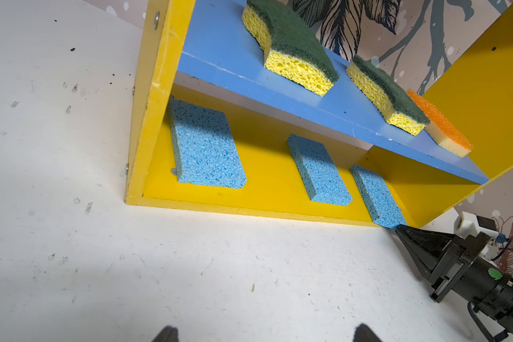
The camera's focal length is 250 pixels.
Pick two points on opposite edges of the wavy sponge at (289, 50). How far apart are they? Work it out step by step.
Physical size ≈ 10.8 cm
Edges: (246, 0), (326, 92)
Size in the image = √((326 − 246)² + (92 − 0)²) = 122 px
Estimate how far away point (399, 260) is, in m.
0.404
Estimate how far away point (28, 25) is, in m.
0.303
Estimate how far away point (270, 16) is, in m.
0.208
